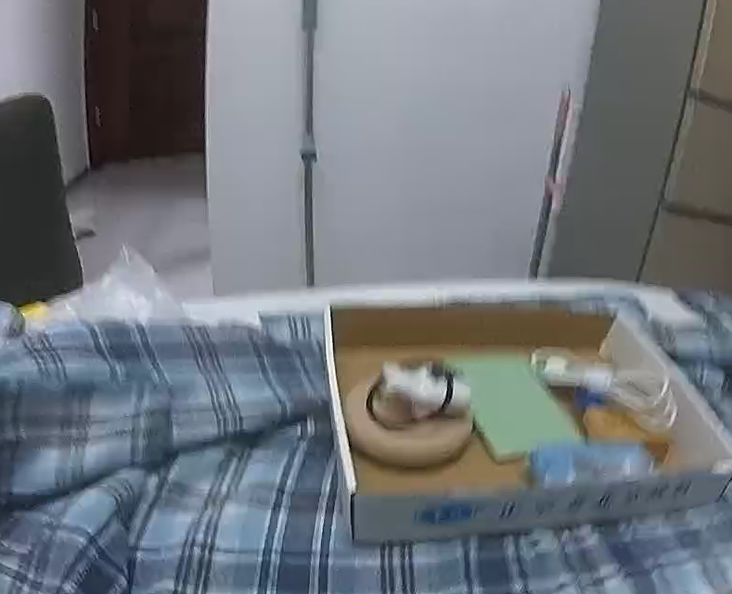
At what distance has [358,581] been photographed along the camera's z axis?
0.250m

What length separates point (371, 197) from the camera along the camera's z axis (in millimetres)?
1472

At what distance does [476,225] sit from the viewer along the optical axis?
1.544 m

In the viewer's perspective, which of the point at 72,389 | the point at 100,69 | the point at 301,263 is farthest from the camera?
the point at 100,69

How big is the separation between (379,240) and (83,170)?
308.5cm

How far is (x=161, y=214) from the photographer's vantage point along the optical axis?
2914 mm

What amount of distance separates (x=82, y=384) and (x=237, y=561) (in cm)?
12.8

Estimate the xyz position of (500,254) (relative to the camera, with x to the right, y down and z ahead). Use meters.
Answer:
(0.375, -0.129, 1.590)

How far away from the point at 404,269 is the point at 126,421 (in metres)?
1.320

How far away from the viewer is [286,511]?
290 millimetres

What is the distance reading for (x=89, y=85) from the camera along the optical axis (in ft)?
11.533

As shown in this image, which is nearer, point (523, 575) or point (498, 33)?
point (523, 575)

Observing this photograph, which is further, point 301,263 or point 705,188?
point 301,263

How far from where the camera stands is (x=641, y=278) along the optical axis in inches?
44.61

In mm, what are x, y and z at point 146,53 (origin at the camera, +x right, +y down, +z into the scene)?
(-1500, -1745, 3473)

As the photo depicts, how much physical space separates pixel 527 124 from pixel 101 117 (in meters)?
3.292

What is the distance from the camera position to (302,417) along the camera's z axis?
35.4 centimetres
